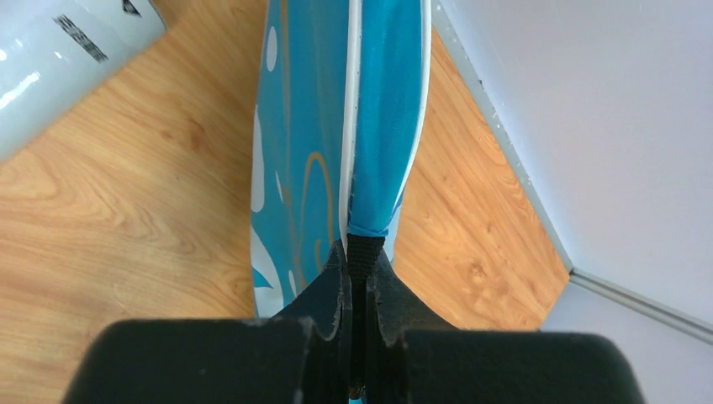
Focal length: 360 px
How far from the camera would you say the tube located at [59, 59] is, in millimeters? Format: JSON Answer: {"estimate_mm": 178}
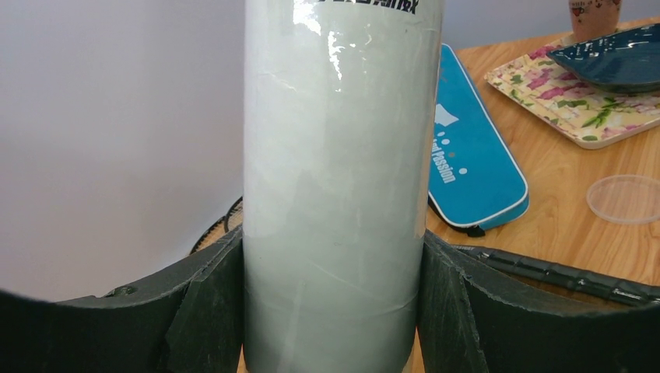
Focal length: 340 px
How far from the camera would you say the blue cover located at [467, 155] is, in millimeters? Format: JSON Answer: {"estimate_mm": 469}
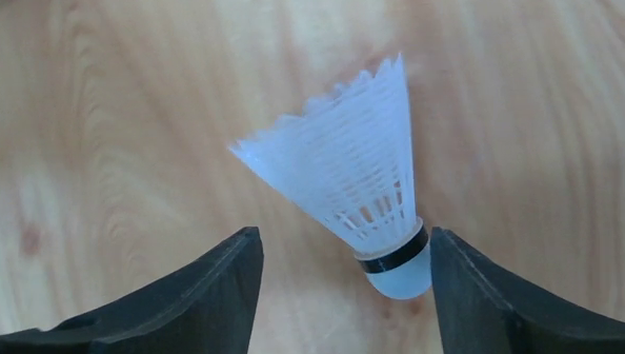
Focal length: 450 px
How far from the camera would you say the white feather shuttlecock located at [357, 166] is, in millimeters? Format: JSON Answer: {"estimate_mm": 172}
